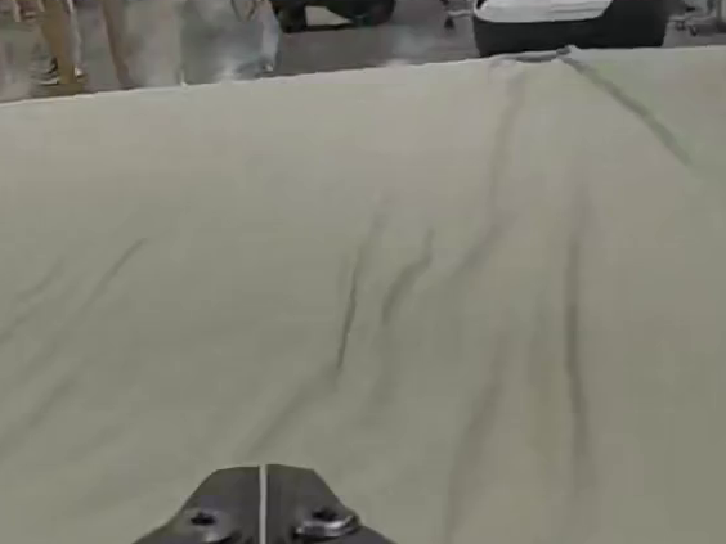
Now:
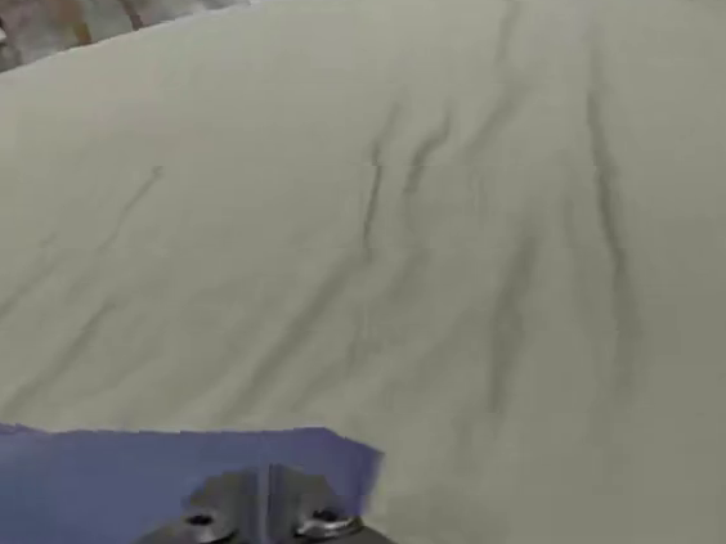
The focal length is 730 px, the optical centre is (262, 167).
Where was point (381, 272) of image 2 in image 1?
[352, 390]
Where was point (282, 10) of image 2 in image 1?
[279, 99]
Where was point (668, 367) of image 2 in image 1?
[616, 523]
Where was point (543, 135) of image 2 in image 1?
[522, 276]
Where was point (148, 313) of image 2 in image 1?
[117, 392]
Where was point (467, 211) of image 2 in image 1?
[441, 342]
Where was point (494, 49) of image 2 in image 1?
[483, 178]
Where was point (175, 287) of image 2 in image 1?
[147, 370]
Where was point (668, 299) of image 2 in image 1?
[623, 457]
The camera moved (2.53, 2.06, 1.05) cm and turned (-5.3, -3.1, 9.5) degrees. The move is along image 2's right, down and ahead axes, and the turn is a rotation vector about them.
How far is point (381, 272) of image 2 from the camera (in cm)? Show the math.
In image 1: (352, 390)
Lens distortion: too large to triangulate
Depth by eye ≈ 40.7 cm
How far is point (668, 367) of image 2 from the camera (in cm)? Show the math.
In image 1: (616, 523)
Lens distortion: too large to triangulate
Depth by eye ≈ 27.5 cm
